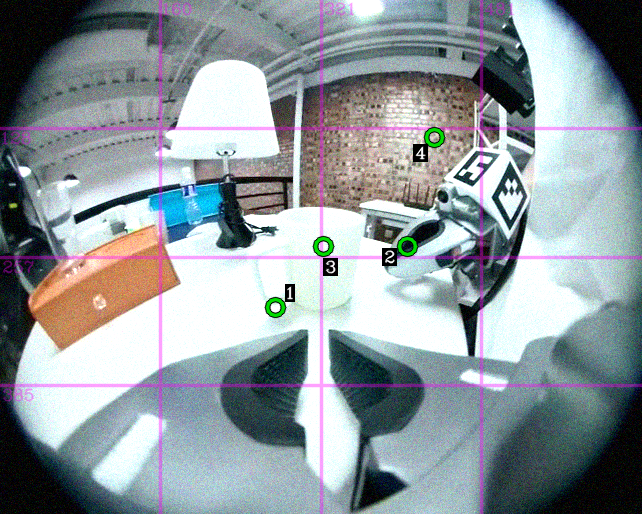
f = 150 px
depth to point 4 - 1106 millimetres
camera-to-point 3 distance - 123 millimetres
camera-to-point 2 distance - 187 millimetres
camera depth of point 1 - 166 millimetres
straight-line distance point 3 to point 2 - 132 millimetres
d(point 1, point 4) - 2045 millimetres
